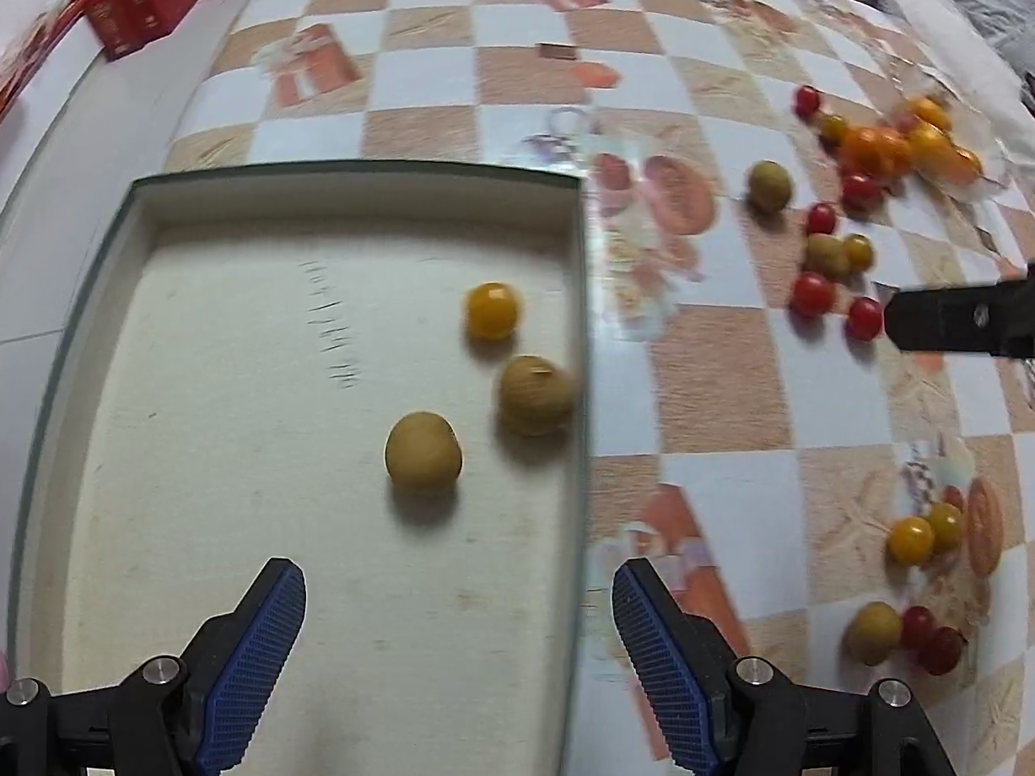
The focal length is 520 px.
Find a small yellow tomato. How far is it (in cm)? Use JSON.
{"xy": [492, 309], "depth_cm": 18.6}
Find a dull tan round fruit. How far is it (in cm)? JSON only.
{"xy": [424, 452], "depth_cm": 16.7}
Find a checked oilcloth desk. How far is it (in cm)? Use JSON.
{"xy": [723, 392], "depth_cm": 19.4}
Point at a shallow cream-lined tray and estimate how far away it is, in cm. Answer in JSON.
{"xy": [359, 177], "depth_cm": 19.6}
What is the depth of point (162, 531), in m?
0.180
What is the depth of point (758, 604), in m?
0.169
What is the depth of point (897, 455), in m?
0.180
